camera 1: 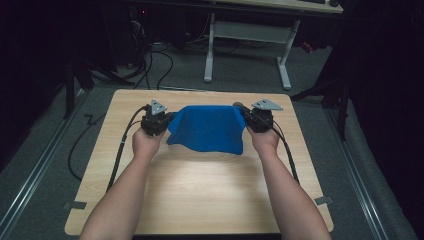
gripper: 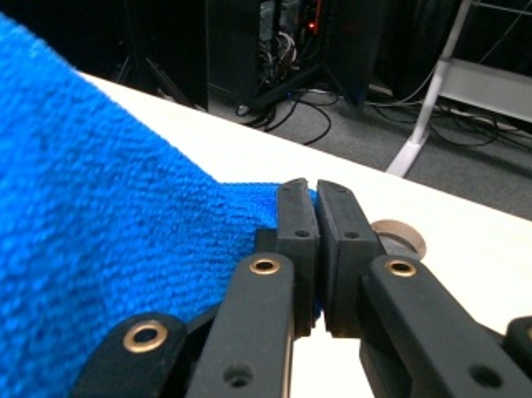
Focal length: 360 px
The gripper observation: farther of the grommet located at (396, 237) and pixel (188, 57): Pixel (188, 57)
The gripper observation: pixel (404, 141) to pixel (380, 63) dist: 0.464 metres
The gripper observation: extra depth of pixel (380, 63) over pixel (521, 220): 1.461 metres
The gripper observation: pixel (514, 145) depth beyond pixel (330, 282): 1.490 metres
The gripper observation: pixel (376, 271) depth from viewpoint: 0.069 metres
